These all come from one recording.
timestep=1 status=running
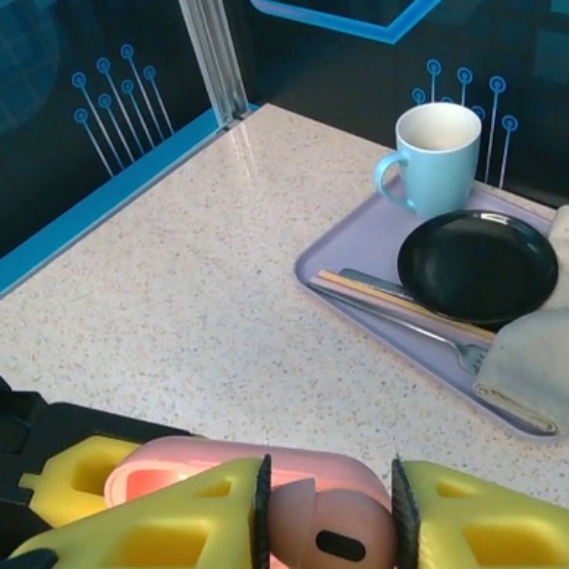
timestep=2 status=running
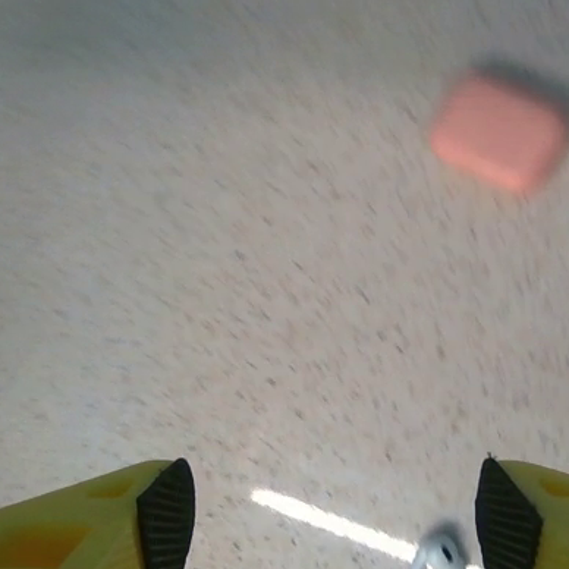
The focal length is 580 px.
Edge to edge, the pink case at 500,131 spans 5.7 centimetres.
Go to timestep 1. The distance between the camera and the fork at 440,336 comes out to 52.0 centimetres.
